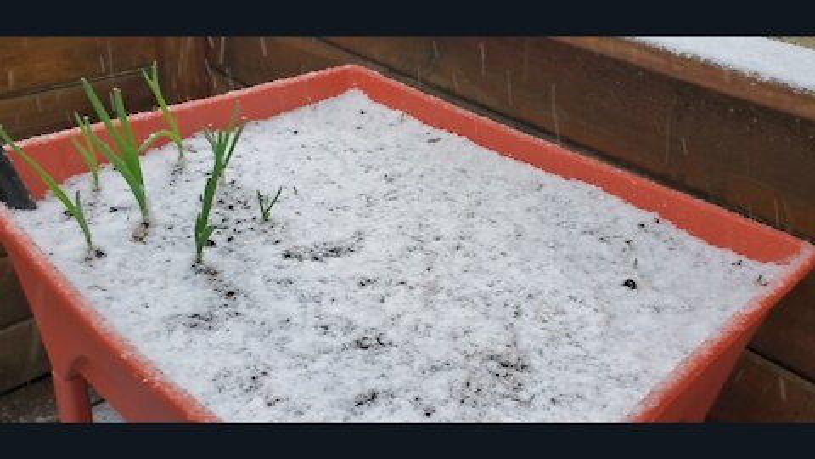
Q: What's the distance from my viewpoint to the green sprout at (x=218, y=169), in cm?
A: 109.4 cm
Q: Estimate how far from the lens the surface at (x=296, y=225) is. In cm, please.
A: 113.0 cm
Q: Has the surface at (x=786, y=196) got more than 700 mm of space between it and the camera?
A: Yes
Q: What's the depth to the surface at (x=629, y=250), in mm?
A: 1098 mm
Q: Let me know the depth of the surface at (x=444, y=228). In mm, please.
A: 1132 mm
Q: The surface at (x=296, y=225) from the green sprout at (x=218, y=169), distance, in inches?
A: 3.4 in
